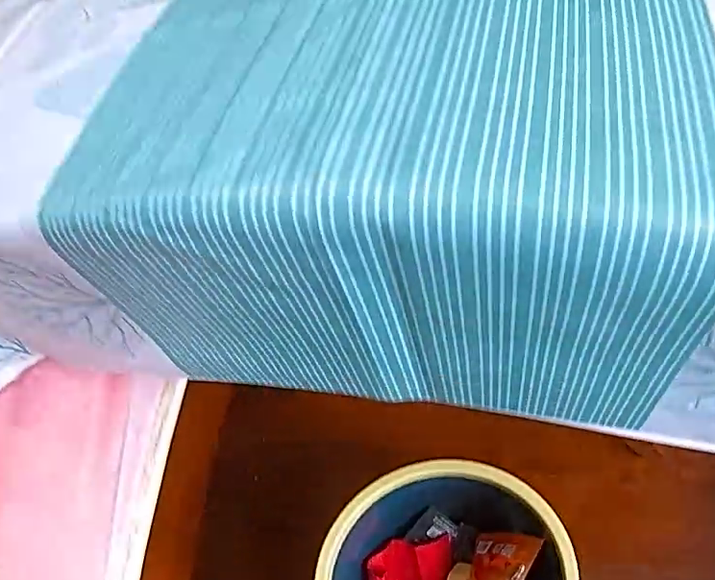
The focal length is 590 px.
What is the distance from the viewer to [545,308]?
0.159 metres

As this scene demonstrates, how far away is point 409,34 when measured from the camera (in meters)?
0.190

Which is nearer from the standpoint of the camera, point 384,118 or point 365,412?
point 384,118

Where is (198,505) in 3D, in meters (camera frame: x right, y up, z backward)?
(-0.194, -0.249, -0.649)

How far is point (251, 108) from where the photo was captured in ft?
0.614

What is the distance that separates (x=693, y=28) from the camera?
0.553ft

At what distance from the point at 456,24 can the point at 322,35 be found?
47 millimetres

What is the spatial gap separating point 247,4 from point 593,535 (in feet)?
2.284

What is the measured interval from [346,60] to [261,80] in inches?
1.15

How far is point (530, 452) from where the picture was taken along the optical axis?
0.726 metres

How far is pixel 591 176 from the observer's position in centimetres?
14.3

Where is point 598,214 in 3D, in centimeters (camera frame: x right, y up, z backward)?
(5.9, 2.1, -13.7)

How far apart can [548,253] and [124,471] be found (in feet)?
1.440

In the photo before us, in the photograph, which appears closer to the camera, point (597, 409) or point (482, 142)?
point (482, 142)

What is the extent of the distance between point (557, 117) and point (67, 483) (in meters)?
0.420

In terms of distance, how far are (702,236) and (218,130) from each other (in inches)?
5.73

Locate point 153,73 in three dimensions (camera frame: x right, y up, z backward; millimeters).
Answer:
(-81, 91, -218)

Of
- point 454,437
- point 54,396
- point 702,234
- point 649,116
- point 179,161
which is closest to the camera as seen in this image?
point 702,234

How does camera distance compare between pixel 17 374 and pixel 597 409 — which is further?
pixel 17 374

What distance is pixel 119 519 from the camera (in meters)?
0.460

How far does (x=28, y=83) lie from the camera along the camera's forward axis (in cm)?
25.6

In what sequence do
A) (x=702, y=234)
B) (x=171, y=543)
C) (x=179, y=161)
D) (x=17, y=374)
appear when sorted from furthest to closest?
1. (x=171, y=543)
2. (x=17, y=374)
3. (x=179, y=161)
4. (x=702, y=234)

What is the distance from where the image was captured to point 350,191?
0.518 ft
